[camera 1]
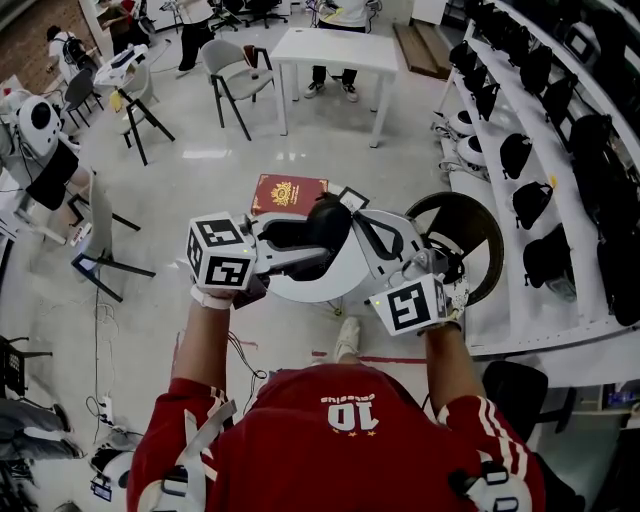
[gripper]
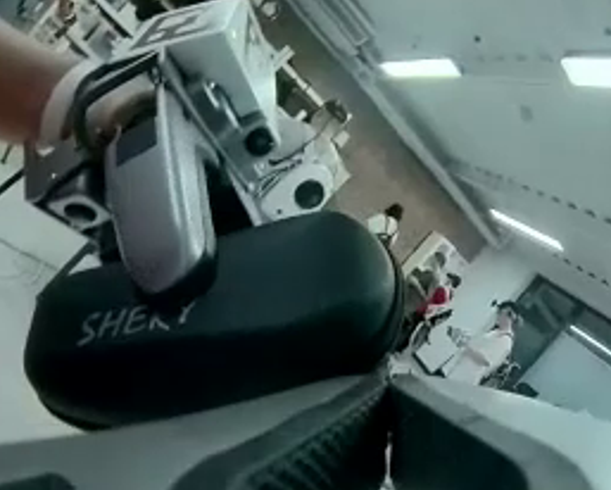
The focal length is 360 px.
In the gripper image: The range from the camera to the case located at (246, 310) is 11 centimeters.
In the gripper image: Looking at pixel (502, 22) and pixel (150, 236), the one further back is pixel (502, 22).
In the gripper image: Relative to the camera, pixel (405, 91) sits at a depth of 432 centimeters.
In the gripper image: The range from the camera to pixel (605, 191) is 242 centimeters.
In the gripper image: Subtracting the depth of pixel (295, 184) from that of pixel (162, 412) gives -190 centimeters.
